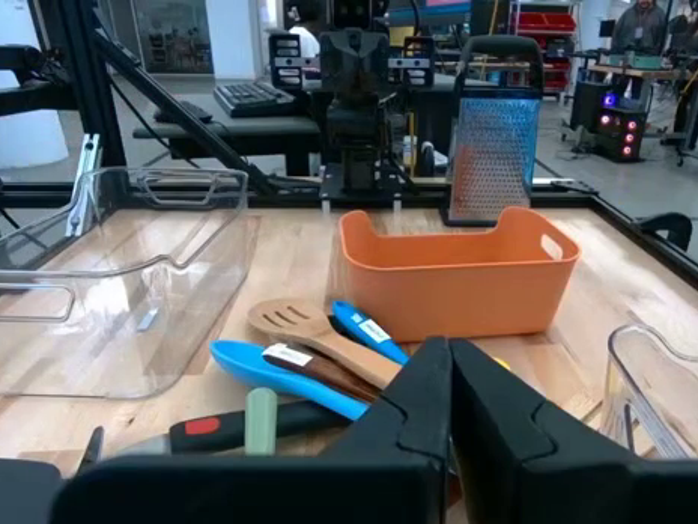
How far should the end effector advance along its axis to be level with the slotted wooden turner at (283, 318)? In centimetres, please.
Close to 28.8 centimeters.
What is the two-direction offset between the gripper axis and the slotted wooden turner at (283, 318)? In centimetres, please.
You'd move 11.4 centimeters left and 13.1 centimeters down.
